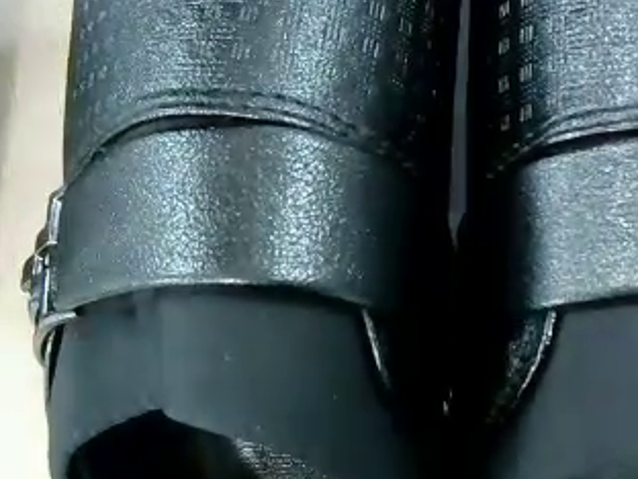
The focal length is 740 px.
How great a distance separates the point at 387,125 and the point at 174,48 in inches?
1.31

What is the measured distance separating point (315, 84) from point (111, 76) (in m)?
0.033

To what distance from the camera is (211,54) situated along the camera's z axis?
0.103 m

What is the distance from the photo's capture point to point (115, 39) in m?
0.111

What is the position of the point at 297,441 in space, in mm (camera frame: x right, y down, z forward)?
(-3, 26, 94)

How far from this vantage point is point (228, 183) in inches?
3.89

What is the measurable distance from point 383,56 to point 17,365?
33.0 cm

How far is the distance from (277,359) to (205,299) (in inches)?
0.48

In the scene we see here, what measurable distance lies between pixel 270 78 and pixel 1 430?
1.134 feet

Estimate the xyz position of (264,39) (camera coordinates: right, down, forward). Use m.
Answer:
(-0.008, -0.028, 0.102)

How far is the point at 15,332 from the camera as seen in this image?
374mm

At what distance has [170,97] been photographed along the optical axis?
104 mm

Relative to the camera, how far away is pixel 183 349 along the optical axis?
0.096 meters

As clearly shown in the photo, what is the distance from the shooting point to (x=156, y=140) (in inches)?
4.08

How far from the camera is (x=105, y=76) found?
112 millimetres

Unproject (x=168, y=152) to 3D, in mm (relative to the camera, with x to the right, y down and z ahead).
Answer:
(-21, -12, 102)

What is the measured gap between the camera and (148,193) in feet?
0.334

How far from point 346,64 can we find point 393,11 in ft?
0.042
